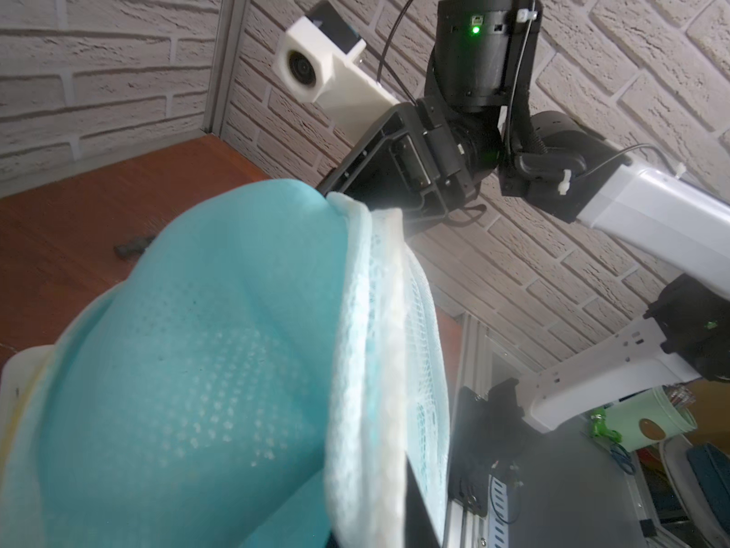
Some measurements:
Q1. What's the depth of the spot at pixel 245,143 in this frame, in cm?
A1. approximately 73.1 centimeters

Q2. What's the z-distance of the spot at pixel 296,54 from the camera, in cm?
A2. approximately 21.8 centimeters

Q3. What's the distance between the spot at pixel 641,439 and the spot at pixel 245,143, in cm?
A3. approximately 118.6 centimeters

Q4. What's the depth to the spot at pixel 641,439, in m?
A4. approximately 0.726 meters

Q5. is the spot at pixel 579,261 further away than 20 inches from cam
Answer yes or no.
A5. yes

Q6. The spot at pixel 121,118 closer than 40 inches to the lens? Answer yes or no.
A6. yes

